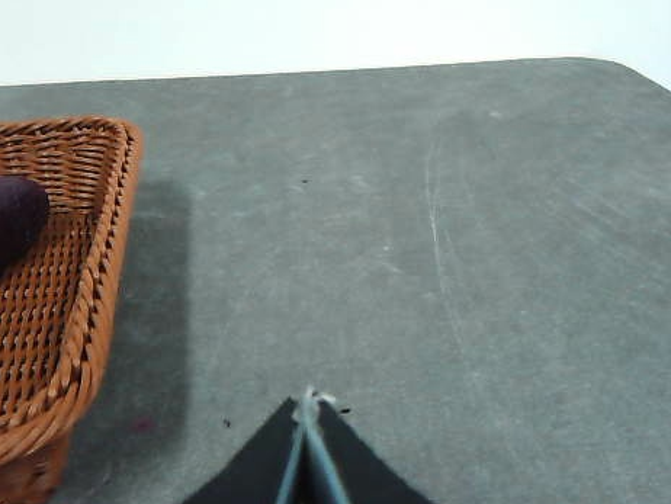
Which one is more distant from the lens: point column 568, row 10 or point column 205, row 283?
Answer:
point column 568, row 10
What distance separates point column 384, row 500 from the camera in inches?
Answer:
3.4
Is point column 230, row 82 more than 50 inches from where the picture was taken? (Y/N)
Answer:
N
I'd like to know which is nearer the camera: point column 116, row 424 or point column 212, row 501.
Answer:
point column 212, row 501
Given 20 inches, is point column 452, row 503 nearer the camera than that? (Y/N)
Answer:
Y
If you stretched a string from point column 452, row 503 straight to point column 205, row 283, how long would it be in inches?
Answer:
7.4
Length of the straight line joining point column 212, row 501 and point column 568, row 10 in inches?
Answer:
29.5
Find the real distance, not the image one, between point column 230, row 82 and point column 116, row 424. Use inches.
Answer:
19.2
